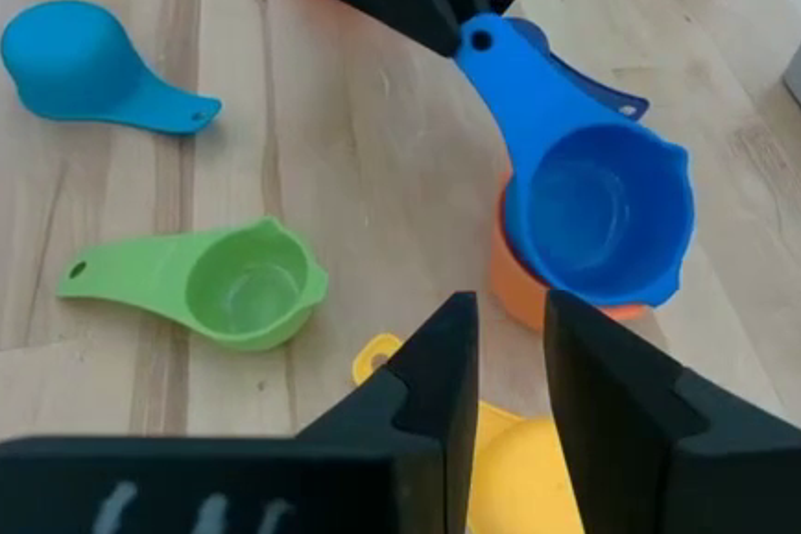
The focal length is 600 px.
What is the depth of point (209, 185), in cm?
33.4
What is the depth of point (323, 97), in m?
0.380
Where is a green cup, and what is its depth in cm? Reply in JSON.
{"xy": [235, 281], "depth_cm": 29.2}
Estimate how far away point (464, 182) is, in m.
0.353
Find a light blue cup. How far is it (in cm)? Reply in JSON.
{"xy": [83, 78], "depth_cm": 33.7}
